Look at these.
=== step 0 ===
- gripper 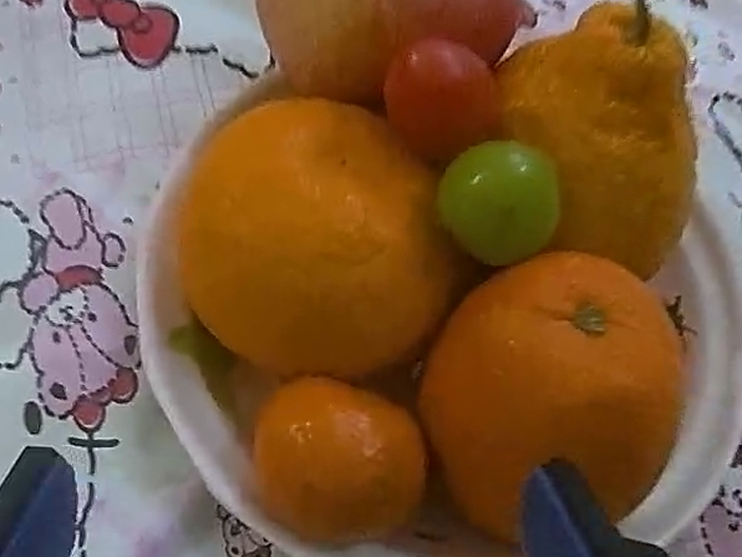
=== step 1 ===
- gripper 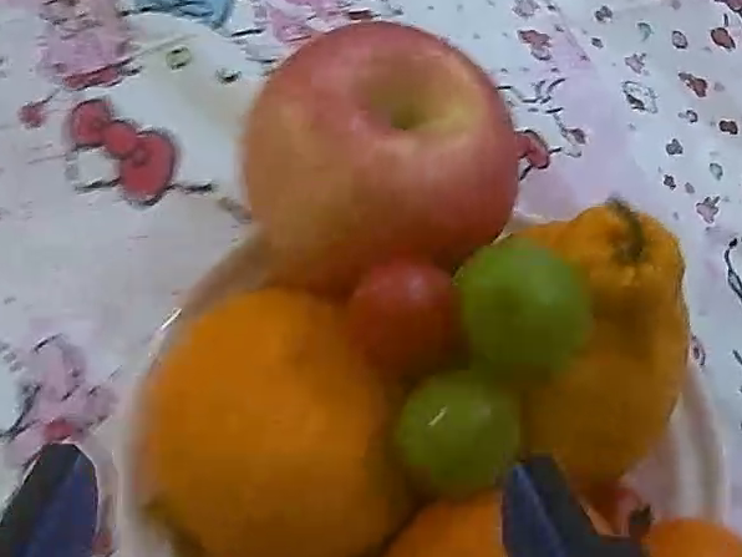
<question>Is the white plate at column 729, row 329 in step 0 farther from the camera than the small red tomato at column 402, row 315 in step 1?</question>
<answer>Yes.</answer>
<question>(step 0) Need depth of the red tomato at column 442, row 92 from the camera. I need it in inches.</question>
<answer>~7.3in.</answer>
